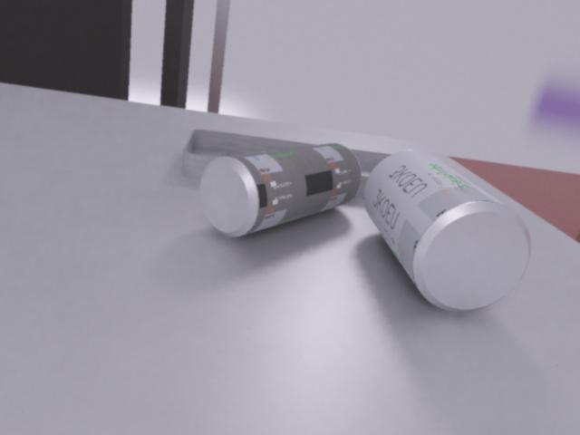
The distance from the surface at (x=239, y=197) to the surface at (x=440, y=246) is 124 mm.
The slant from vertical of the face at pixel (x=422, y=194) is 46 degrees.
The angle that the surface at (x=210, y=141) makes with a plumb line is 0 degrees.
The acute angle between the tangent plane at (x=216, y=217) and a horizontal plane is 90 degrees.
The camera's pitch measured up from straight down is 70 degrees.
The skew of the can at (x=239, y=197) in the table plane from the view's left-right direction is 51 degrees.
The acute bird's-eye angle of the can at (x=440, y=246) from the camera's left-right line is 84 degrees.
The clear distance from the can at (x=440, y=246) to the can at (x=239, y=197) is 19 mm.
